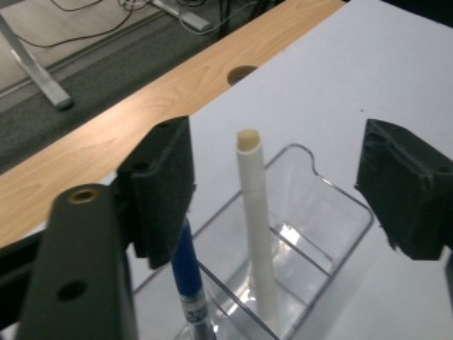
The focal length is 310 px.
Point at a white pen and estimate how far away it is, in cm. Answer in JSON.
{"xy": [254, 213], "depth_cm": 15.5}
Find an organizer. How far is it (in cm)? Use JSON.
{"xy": [324, 213], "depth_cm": 19.8}
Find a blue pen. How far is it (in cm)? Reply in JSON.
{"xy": [190, 276], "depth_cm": 13.4}
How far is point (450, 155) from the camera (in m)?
0.299
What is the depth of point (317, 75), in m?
0.369
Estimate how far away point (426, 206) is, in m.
0.076
